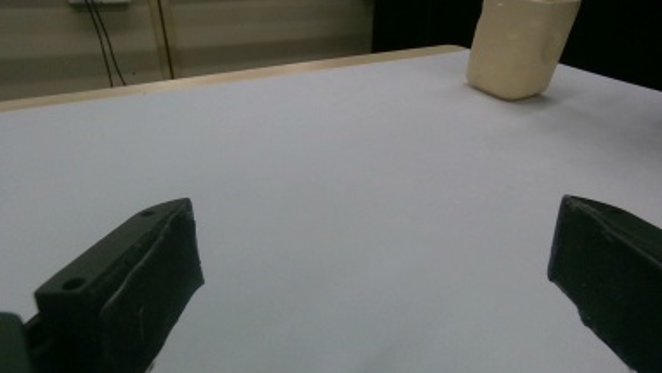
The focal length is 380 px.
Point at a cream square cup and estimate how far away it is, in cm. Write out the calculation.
Pixel: (525, 19)
Endpoints: (475, 31), (560, 54)
Size in pixels = √((560 - 475)² + (54 - 31)²) = 88 px
Real size ≈ 9.9 cm
Depth = focal length · real size / size in pixels = 380 · 9.9 / 88 = 42.8 cm
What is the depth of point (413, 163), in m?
0.306
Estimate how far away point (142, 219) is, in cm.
7.7
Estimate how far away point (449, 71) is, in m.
0.527
